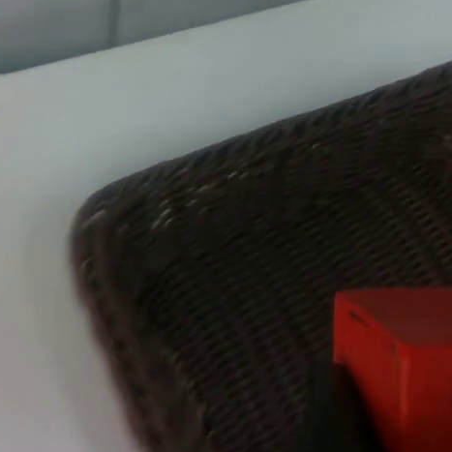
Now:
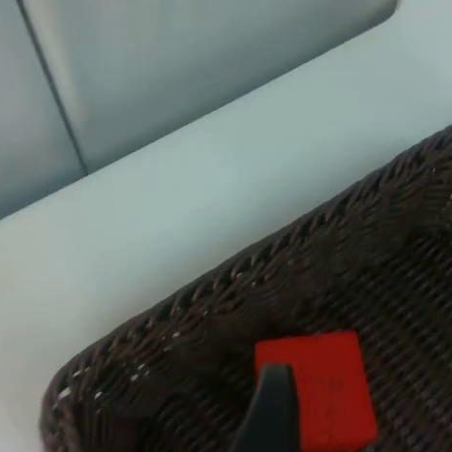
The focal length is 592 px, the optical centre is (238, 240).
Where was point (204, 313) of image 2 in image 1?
[232, 174]
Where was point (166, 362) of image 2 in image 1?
[186, 216]
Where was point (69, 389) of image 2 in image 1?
[104, 211]
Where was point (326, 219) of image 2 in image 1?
[357, 109]
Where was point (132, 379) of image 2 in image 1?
[153, 225]
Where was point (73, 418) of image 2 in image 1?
[103, 239]
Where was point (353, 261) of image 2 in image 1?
[362, 167]
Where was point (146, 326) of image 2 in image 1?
[181, 171]
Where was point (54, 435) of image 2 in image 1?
[84, 248]
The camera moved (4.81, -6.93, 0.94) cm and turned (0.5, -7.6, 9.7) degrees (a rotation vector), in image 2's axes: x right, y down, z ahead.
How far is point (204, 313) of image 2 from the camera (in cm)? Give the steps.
Same point in image 1: (232, 174)
Lens distortion: small
Corrected for the turn = (232, 174) rotated by (-0.5, 7.6, -9.7) degrees = (300, 174)
Shift in y = 174 - 313 = -139 px
Pixels from centre = 174 - 240 = -66 px
Depth = (focal length * move down - pixels from centre * move ahead) / shift = (592 * (-6.93) - (-66) * 0.94) / (-139) = (-4102.56 - (-62.04)) / (-139) = -4040.52 / (-139) = 29.1 cm
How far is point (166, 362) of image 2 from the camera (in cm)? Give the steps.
Same point in image 1: (186, 216)
Lens distortion: small
Corrected for the turn = (186, 216) rotated by (-0.5, 7.6, -9.7) degrees = (261, 224)
Shift in y = 224 - 362 = -138 px
Pixels from centre = 224 - 240 = -16 px
Depth = (focal length * move down - pixels from centre * move ahead) / shift = (592 * (-6.93) - (-16) * 0.94) / (-138) = (-4102.56 - (-15.04)) / (-138) = -4087.52 / (-138) = 29.6 cm
